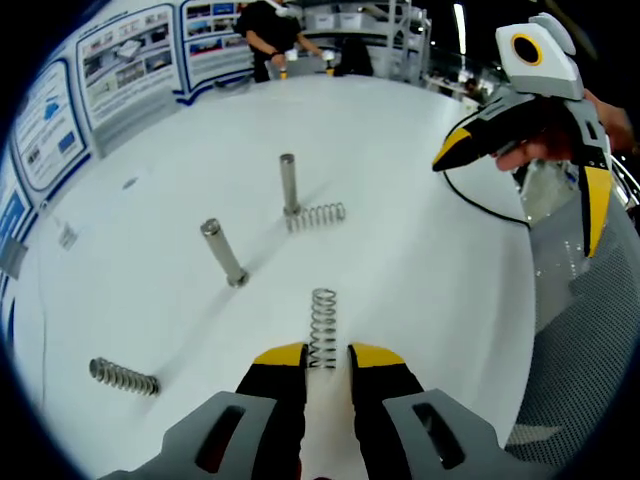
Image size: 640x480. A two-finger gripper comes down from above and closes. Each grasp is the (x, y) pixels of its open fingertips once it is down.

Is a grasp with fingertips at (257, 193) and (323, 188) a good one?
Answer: Yes

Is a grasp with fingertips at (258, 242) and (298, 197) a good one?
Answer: No

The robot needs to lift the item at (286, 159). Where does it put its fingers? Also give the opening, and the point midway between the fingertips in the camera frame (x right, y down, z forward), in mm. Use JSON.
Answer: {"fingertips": [[270, 190], [309, 185]], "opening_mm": 33, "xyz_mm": [-28, -48, 174]}

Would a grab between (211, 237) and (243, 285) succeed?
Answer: Yes

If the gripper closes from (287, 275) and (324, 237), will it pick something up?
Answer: No

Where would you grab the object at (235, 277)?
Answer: [[206, 276], [246, 240]]

